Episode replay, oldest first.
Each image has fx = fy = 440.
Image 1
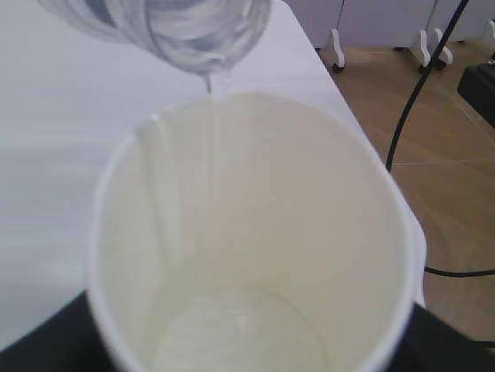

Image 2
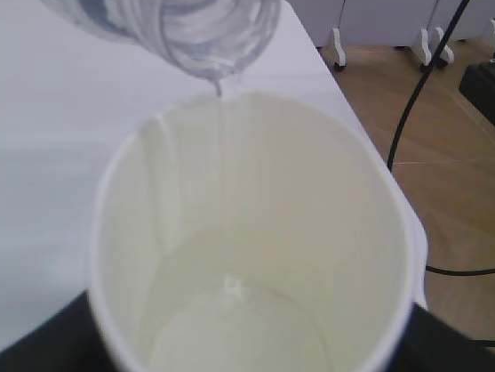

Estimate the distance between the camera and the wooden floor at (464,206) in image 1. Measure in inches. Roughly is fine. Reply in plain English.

The estimated depth of the wooden floor at (464,206) in image 1 from the camera is 49 in.

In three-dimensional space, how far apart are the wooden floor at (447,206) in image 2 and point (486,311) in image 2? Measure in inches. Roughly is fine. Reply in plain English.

The actual distance between the wooden floor at (447,206) in image 2 and point (486,311) in image 2 is close to 13 in.

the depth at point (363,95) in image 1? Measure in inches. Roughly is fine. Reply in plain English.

The depth at point (363,95) in image 1 is 63 in.

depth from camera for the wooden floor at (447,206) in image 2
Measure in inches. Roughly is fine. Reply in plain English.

From the lens, the wooden floor at (447,206) in image 2 is about 49 in away.

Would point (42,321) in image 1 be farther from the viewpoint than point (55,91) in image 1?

No

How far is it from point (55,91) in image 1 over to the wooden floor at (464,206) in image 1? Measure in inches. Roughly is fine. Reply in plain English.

Straight-line distance, point (55,91) in image 1 to the wooden floor at (464,206) in image 1: 47 in.

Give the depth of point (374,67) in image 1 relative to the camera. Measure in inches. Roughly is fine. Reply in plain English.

From where the picture was taken, point (374,67) in image 1 is about 69 in away.

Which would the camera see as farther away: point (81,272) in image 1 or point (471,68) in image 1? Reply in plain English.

Of the two, point (81,272) in image 1 and point (471,68) in image 1, the farther is point (471,68) in image 1.

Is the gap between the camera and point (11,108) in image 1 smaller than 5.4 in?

No

